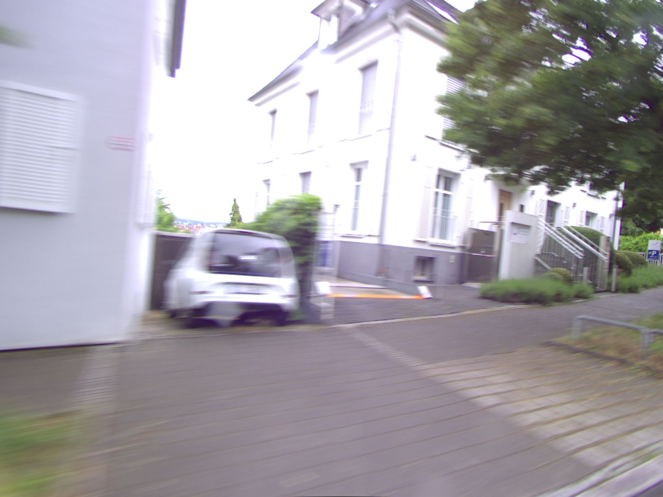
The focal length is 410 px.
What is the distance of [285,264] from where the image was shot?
21.8ft

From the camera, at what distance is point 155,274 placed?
1169cm

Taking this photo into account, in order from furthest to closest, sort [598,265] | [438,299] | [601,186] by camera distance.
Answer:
1. [598,265]
2. [601,186]
3. [438,299]

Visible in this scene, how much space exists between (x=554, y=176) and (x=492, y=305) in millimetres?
3060

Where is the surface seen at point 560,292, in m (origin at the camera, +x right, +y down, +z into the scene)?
(5.80, 1.06, 10.15)

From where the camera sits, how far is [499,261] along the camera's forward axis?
12.1m

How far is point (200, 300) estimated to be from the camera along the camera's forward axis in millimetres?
5641

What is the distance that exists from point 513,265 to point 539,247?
2.97 meters

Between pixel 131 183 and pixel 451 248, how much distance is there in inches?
408

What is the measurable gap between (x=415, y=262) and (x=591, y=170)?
210 inches

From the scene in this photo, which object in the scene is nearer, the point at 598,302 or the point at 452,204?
the point at 598,302

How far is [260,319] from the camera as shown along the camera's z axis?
7329mm

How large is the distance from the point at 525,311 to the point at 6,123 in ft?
28.0

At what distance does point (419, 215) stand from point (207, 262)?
779cm

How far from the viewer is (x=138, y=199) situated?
18.6ft

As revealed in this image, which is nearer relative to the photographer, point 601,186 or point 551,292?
point 601,186

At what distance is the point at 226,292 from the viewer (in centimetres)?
575

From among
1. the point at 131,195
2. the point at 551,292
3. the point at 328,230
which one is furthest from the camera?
the point at 551,292

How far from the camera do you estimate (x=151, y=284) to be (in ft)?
38.2

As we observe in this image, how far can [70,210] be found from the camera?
185 inches

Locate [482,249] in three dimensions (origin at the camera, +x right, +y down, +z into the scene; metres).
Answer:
(5.08, 0.05, 13.61)

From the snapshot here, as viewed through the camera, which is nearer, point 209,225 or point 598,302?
point 209,225

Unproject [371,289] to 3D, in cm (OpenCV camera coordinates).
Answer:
(85, 85, 870)
